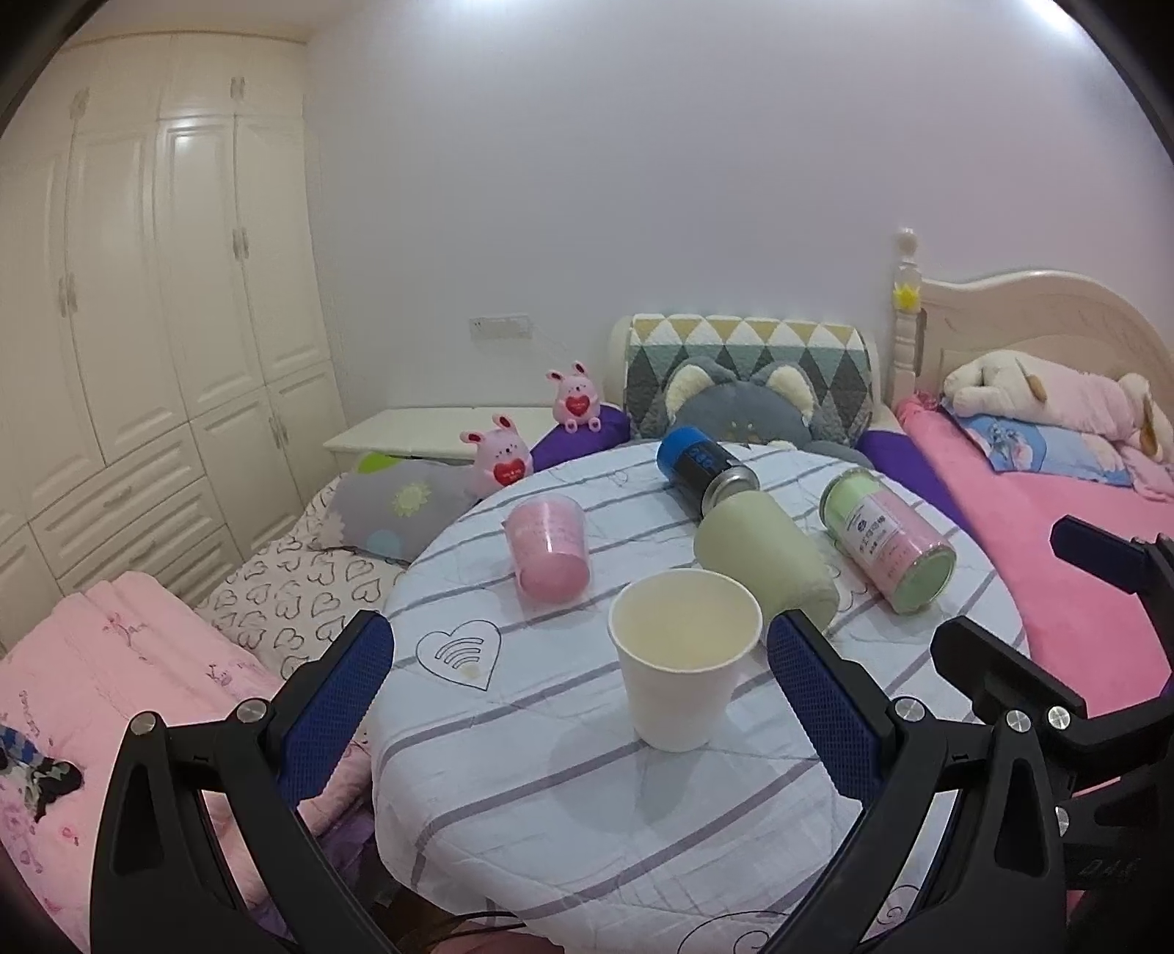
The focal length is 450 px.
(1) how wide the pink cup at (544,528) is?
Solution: around 2.2 inches
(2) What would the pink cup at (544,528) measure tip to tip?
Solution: around 3.3 inches
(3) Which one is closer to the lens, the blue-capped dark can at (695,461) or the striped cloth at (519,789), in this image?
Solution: the striped cloth
